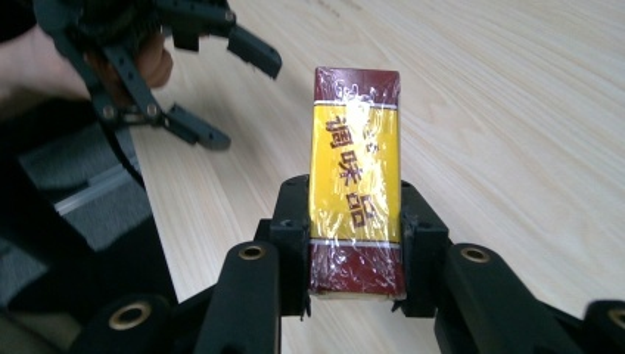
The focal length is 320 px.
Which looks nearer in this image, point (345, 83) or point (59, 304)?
point (345, 83)

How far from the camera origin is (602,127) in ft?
0.763

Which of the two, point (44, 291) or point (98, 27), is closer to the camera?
point (98, 27)

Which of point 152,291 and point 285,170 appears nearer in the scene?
point 285,170

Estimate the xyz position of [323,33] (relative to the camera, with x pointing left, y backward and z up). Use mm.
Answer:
(-13, -358, 161)

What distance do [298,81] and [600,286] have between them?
0.903 feet

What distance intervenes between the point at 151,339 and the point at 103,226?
1.214 metres

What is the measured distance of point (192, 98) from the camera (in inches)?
13.35

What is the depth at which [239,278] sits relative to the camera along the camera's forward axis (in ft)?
0.202

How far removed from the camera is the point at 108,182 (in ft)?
3.768

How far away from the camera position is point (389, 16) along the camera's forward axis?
35.2cm

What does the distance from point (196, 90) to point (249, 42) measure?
0.152m

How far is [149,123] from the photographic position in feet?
0.640

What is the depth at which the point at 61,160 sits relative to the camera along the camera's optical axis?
4.089 feet

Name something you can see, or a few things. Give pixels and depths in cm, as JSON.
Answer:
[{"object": "red-and-yellow plastic-wrapped box", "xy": [354, 177], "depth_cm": 8.6}]

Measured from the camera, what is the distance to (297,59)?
1.119 feet

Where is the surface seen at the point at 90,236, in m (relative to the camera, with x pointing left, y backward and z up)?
(0.727, -1.045, -0.197)

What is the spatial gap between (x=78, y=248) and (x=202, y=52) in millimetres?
319
